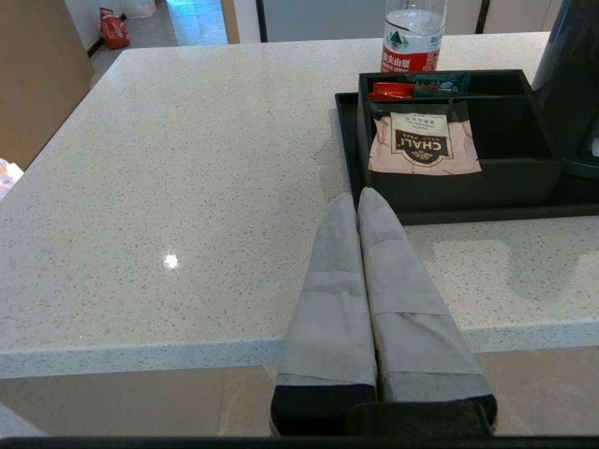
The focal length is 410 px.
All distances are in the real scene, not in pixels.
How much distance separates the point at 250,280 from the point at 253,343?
0.056m

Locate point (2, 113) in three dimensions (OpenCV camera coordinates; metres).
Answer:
(-1.144, -0.431, 1.634)

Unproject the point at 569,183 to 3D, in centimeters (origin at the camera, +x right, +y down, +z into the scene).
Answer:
(27.3, -4.1, 39.6)

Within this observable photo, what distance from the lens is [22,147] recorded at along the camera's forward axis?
1.726 metres

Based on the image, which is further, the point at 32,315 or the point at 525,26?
the point at 525,26

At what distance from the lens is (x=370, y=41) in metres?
0.693

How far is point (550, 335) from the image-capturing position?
29.8 cm

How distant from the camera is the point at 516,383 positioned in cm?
106.9

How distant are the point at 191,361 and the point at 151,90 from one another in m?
0.420

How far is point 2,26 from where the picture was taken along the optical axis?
5.540 ft

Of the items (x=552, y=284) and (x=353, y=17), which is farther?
(x=353, y=17)

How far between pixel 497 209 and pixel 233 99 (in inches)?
14.51

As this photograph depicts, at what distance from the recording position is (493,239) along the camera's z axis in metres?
0.352

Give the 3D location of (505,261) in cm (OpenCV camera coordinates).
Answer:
(17.4, 3.1, 33.4)

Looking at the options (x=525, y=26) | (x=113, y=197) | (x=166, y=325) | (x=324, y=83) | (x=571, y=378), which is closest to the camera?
(x=166, y=325)

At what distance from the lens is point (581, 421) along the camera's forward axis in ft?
3.245

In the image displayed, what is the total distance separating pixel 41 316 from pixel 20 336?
0.019 meters

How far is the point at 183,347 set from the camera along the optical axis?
301 mm

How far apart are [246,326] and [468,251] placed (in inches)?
7.75

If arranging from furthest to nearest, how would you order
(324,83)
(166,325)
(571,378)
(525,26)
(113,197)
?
(525,26) > (571,378) > (324,83) > (113,197) > (166,325)

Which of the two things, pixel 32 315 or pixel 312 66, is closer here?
pixel 32 315

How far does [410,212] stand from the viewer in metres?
0.354

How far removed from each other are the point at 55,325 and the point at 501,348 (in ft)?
1.122
